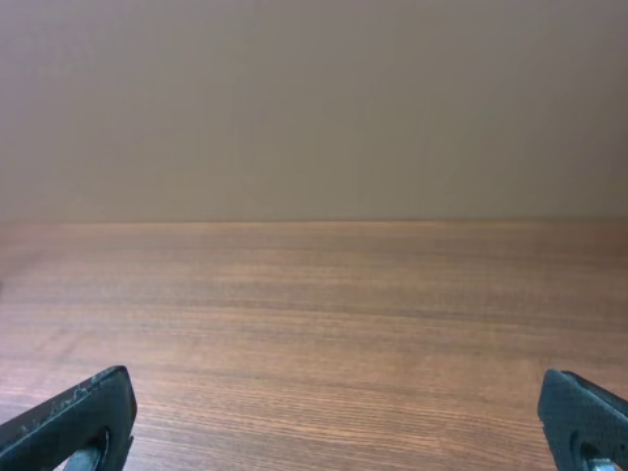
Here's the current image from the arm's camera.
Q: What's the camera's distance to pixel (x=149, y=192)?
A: Looks like 0.711 meters.
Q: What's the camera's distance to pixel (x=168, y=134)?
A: Looks like 0.649 meters.
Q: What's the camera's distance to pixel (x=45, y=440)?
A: Looks like 0.070 meters.
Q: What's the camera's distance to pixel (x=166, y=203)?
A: Looks like 0.712 meters.
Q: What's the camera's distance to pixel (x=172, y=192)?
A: Looks like 0.699 meters.
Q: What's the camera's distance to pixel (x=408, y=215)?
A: Looks like 0.610 meters.
